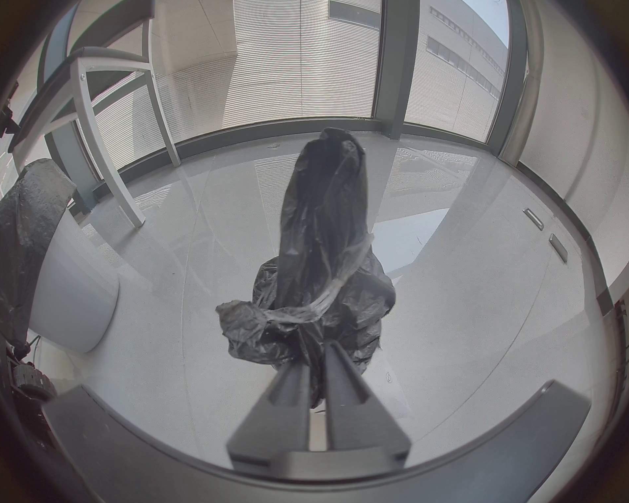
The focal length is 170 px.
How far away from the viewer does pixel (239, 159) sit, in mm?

About 497mm from the camera.

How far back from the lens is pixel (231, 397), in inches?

Estimated at 5in.

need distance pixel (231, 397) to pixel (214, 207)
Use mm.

338mm or so.

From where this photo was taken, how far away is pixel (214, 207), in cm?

About 33cm from the camera.

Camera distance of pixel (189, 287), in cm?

Looks like 21cm.

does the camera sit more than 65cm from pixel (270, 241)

No

